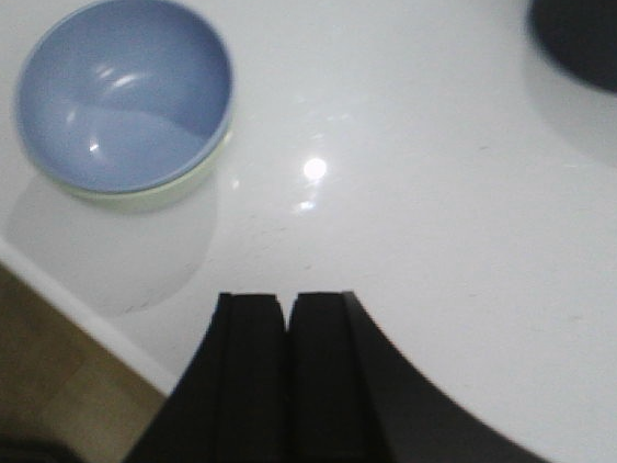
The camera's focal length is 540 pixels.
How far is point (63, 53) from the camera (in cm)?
35.8
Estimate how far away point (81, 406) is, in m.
0.996
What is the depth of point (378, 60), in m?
0.455
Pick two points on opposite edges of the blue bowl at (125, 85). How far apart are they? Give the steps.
Actual size ≈ 13.0 cm
Edge pixels: (18, 94), (229, 94)
Size in pixels = 229 − 18 = 211 px
